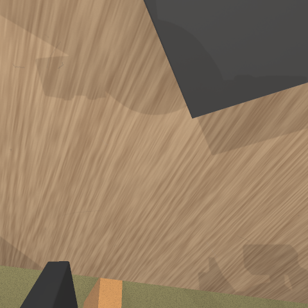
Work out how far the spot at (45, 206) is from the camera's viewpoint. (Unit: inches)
Somewhere near 12.4 in.
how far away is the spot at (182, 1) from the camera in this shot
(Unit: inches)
5.7 in.
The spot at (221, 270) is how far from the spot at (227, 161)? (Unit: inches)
~7.7 in
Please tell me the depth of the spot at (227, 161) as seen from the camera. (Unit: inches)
Maybe 11.1 in.
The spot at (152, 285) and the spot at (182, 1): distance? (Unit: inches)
About 87.6 in.
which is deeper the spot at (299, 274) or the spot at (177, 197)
It would be the spot at (299, 274).
